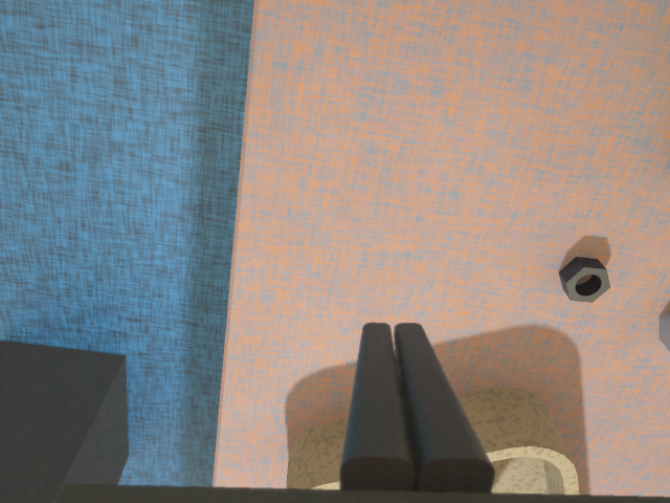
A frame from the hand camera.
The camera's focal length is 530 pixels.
Are the gripper fingertips closer than 300 mm to the nut at [587, 287]? Return a boolean.

True

How far forward of the tool tip is point [505, 37], along the tool axis?

122 mm

In the direction the gripper is pointing, how far off is point [482, 191]?

122 mm

